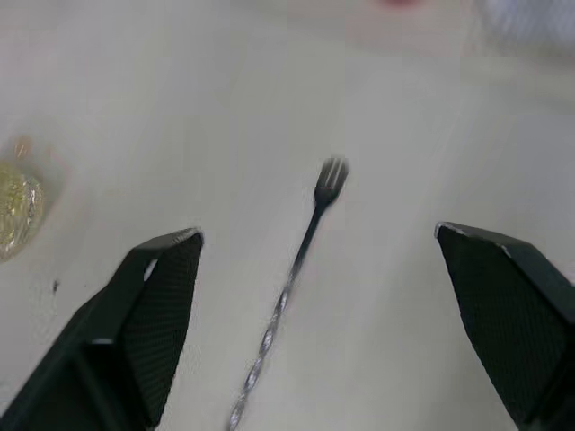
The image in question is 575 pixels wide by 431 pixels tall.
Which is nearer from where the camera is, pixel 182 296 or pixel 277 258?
pixel 182 296

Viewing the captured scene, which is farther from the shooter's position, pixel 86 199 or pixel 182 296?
pixel 86 199

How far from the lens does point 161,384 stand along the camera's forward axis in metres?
0.071

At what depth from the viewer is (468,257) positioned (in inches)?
3.35

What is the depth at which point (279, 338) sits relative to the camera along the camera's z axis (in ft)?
0.600

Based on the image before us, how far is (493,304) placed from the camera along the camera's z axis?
0.074 m

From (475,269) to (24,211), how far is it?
0.257m

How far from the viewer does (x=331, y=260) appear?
19.1 cm

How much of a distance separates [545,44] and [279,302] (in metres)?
0.192

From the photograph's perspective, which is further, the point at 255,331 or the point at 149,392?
the point at 255,331

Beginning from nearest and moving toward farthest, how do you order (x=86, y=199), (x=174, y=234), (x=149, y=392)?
(x=149, y=392) → (x=174, y=234) → (x=86, y=199)

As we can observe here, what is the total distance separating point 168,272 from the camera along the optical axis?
7.4 centimetres

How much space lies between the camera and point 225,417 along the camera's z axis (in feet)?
0.571

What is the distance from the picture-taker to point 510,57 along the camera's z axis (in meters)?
0.200

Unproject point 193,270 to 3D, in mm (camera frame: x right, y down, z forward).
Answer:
(-25, 15, 94)

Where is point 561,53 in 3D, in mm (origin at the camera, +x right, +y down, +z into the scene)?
(140, -82, 178)

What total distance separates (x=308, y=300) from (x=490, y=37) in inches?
7.14

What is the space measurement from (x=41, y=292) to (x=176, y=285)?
19.0 centimetres

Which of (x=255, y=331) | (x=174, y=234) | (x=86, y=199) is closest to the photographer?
(x=174, y=234)

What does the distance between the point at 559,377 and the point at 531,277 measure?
1.7 cm

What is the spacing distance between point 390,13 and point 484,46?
0.064 m

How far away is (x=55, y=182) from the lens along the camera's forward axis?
0.786 feet

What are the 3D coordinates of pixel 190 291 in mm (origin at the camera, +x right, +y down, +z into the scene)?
(-25, 20, 91)
